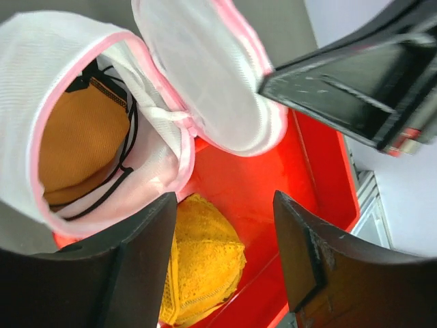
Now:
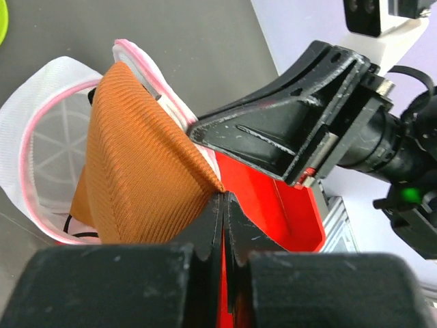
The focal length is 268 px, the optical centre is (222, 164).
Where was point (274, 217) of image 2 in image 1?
[304, 189]
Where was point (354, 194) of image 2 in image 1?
[389, 168]
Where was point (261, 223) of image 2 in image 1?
[290, 195]
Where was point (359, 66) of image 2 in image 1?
out of view
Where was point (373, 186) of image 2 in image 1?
[412, 159]
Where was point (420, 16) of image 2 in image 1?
out of view
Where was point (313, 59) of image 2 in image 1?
moved
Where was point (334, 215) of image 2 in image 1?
[364, 191]
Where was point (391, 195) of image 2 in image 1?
out of view
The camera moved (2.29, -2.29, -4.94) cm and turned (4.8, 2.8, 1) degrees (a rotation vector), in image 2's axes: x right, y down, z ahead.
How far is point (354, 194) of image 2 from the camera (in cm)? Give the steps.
Match in image 1: (389, 168)
Lens distortion: small
Without the rotation = (389, 168) rotated by (-4.8, -2.8, -1) degrees = (372, 187)
Disparity in x = 372 − 354 = 18 px
Pixels from centre = 372 − 222 = 150 px
Depth = (focal length × move right − pixels from centre × move ahead) ÷ disparity = (268 × 2.29 − 150 × (-4.94)) ÷ 18 = (613.72 − (-741)) ÷ 18 = 1354.72 ÷ 18 = 75.3 cm
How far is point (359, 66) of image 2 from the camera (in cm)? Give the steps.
Match in image 1: out of view, so can't triangulate
Depth by eye ≈ 16.9 cm
